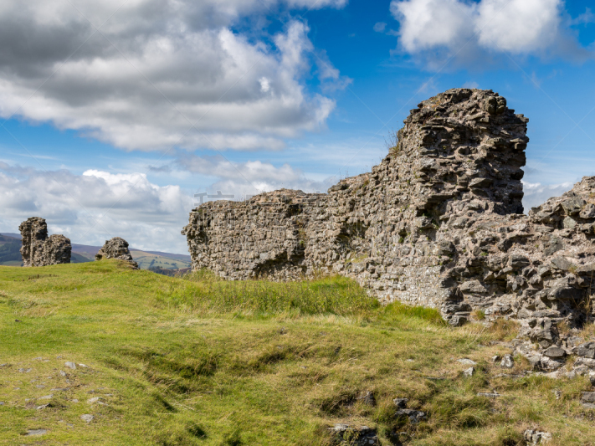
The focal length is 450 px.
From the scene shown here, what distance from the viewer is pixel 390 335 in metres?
9.55

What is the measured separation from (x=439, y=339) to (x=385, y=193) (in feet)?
20.3

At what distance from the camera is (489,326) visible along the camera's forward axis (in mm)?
9825

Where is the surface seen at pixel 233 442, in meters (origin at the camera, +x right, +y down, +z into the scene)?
(-0.81, 2.78, 5.71)

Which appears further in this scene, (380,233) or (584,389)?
(380,233)

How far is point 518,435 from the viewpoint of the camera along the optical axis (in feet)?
20.7

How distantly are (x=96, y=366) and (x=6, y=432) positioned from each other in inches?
85.9

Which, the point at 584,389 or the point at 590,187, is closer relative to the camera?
the point at 584,389

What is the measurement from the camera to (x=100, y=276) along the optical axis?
17301 millimetres

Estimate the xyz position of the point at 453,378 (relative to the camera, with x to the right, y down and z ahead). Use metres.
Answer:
(2.69, 2.68, 7.78)

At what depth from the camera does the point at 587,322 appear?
8.27 meters

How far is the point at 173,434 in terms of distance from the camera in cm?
521

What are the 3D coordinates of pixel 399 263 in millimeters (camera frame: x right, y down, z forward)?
(2909, 1146, 12886)

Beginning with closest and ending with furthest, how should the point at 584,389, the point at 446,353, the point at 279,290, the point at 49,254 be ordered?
1. the point at 584,389
2. the point at 446,353
3. the point at 279,290
4. the point at 49,254

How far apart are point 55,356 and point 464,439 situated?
5.99 meters

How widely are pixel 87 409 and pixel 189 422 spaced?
1.25 m

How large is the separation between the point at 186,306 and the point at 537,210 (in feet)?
29.6

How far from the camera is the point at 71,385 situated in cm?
564

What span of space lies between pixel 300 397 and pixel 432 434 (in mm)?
2000

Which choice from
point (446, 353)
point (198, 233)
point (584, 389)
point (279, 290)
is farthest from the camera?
point (198, 233)

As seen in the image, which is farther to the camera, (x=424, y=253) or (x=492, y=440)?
(x=424, y=253)

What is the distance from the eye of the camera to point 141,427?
5.10 meters

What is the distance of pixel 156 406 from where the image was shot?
5834 mm
